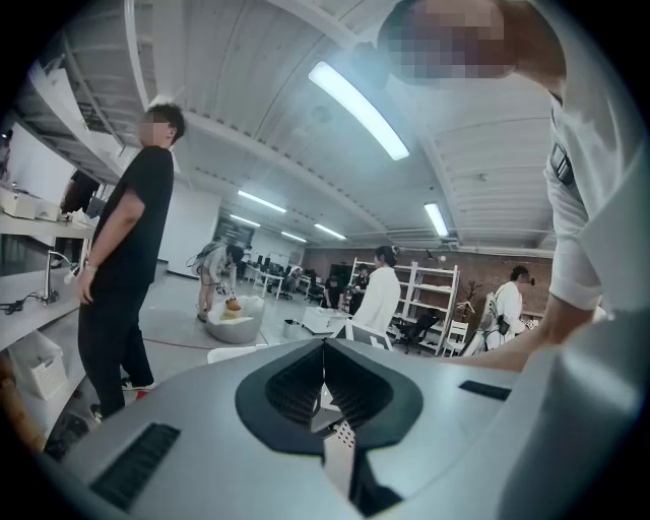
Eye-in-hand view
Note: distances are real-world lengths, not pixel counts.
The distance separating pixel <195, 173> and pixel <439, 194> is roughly 18ft.
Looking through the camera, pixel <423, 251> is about 13ft away.
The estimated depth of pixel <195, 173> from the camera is 10ft.
